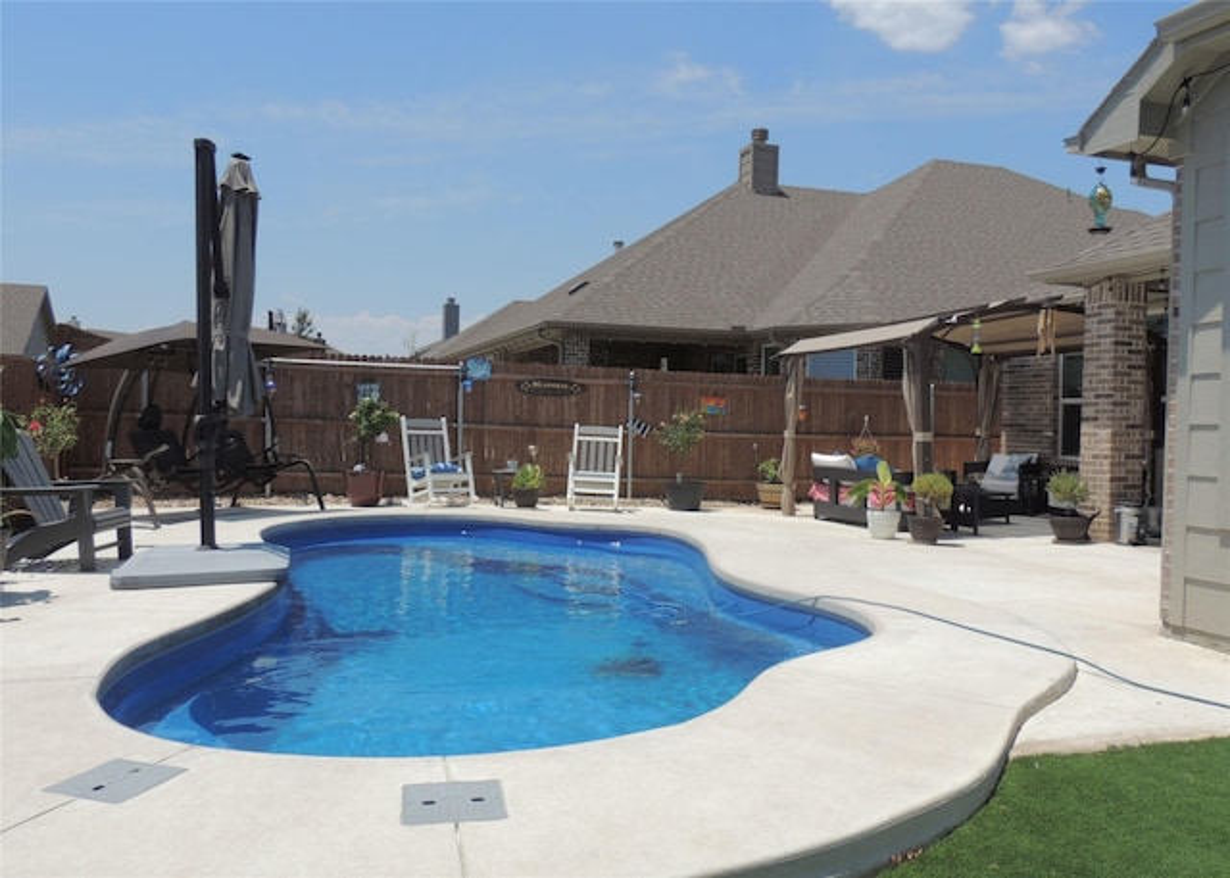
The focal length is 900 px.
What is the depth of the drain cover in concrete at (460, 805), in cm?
280.3
